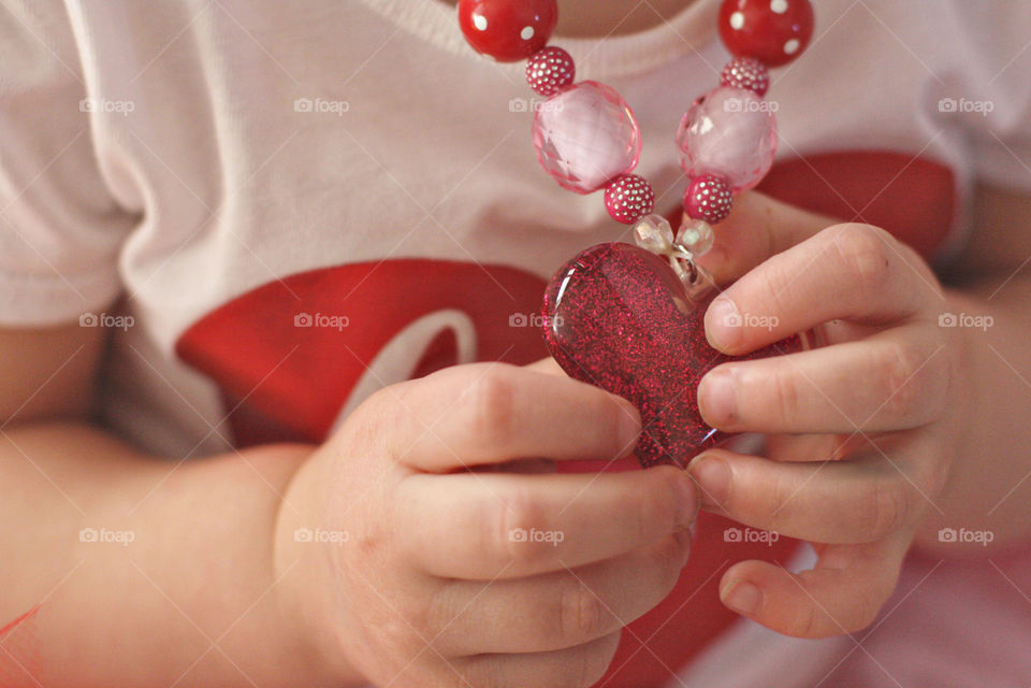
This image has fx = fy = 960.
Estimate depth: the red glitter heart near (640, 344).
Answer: About 14.8 centimeters
